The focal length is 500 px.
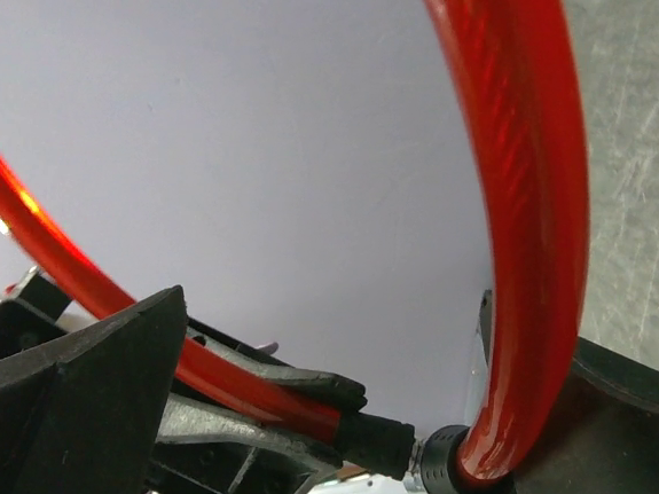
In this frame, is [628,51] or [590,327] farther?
[590,327]

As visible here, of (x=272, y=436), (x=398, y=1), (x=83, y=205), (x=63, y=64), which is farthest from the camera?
(x=83, y=205)

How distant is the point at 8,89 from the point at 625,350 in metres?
0.716

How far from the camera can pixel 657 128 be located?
1.121 ft

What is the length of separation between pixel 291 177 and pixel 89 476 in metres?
0.568

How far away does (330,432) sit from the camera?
15.9 centimetres

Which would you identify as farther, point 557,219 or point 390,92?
point 390,92

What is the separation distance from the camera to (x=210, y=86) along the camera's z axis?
59.6 centimetres

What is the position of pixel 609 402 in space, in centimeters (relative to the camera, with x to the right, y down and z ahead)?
(4.1, 2.3, 7.2)

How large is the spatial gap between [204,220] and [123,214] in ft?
0.364

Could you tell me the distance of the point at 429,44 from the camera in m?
0.566

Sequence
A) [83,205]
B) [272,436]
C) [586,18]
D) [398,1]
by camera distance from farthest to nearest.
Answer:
[83,205]
[398,1]
[586,18]
[272,436]

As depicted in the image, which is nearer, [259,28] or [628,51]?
[628,51]

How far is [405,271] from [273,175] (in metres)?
0.230

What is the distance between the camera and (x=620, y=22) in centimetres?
38.3

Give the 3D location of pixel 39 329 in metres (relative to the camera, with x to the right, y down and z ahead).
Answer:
(-0.127, 0.036, 0.223)

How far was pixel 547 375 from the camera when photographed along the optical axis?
3.37 inches

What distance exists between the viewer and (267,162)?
2.101ft

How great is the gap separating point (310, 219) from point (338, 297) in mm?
133

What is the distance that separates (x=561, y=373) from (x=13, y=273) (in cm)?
84.1

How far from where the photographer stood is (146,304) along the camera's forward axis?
0.127 meters

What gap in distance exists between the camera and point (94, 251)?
0.716 meters

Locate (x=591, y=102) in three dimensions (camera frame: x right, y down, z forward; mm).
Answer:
(233, -128, 427)
